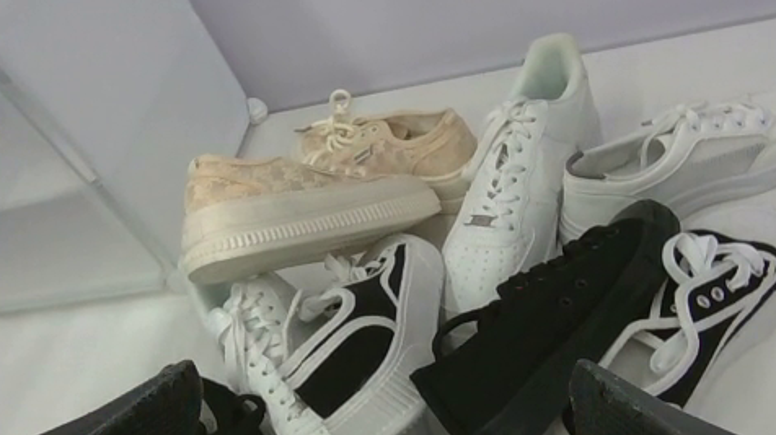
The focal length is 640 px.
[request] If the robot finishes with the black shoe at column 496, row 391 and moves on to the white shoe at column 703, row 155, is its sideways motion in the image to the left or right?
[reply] right
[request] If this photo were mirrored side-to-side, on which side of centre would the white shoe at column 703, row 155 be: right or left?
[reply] left
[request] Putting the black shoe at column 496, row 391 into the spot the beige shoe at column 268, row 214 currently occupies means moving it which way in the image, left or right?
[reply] left
